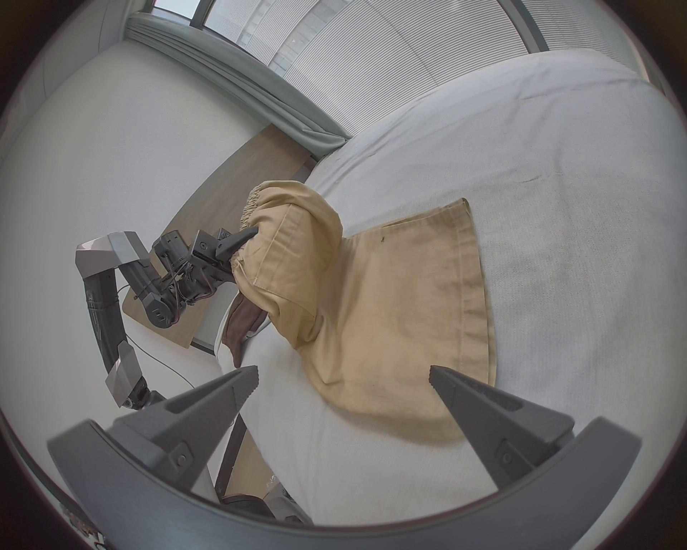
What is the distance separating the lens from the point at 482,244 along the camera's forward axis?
0.169 meters

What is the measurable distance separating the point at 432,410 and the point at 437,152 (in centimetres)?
42.6

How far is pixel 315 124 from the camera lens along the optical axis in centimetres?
102.1

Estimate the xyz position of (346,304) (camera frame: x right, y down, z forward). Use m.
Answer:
(0.006, 0.043, 0.272)

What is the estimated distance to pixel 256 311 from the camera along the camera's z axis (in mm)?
455

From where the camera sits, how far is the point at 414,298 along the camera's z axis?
0.202m

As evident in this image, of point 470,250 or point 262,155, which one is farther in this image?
point 262,155

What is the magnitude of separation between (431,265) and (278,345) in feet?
1.022

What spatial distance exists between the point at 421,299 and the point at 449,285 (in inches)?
1.34

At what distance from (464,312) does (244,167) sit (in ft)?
4.227

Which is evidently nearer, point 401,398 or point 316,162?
point 401,398

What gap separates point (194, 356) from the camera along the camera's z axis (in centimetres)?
72.4

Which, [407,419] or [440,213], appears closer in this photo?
[407,419]

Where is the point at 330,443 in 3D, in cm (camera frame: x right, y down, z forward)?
(-1.5, 19.1, 16.7)

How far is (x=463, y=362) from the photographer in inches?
5.18

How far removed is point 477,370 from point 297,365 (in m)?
0.252

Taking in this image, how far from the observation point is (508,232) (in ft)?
0.492

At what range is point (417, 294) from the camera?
0.201 m

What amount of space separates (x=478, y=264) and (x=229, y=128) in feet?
5.074

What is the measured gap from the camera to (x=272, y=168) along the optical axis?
1080 mm

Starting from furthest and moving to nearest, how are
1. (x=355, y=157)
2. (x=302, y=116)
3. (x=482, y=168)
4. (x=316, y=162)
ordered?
1. (x=316, y=162)
2. (x=302, y=116)
3. (x=355, y=157)
4. (x=482, y=168)

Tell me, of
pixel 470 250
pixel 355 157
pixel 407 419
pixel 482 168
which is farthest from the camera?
pixel 355 157

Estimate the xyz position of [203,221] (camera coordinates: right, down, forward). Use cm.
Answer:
(-72.8, -28.5, 81.0)
